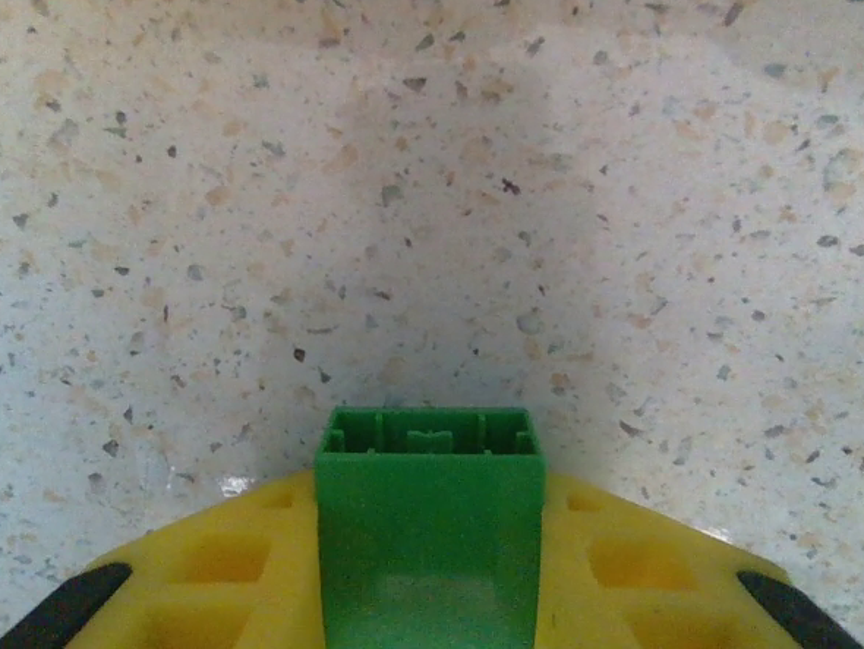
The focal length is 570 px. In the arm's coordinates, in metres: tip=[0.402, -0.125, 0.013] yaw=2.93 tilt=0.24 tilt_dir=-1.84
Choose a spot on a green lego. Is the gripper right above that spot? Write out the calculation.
Green lego: pixel (429, 510)
Spot straight below the gripper: (430, 506)
Error right in the picture ≈ 0.000 m
Error up in the picture ≈ 0.009 m
Picture right, in the arm's axes = (cos(yaw), sin(yaw)) = (cos(2.93), sin(2.93)) = (-0.978, 0.210)
Picture up, in the arm's axes = (-sin(yaw), cos(yaw)) = (-0.210, -0.978)
Move = error right × picture right + error up × picture up = 0.000 × (-0.978, 0.210) + 0.009 × (-0.210, -0.978) = (-0.002, -0.009) m
Goal = tip + move = (0.402, -0.125) + (-0.002, -0.009) = (0.400, -0.134) m
Distance to move = √((-0.002)² + (-0.009)²) = 0.009 m
Lined up (within 0.02 m)? 0.009 < 0.02, so yes
